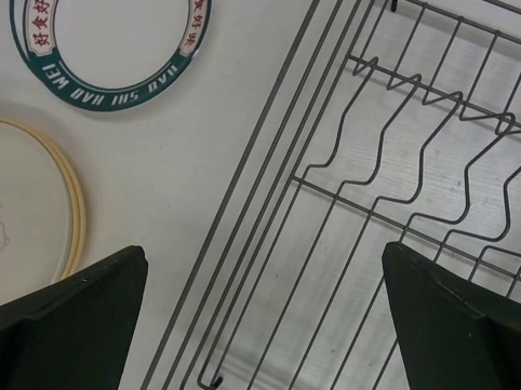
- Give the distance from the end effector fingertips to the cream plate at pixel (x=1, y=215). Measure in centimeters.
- Approximately 35.8cm.
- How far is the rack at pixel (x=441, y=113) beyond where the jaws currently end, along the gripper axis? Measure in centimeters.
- 19.9cm or so.
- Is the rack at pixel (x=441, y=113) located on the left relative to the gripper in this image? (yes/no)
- No
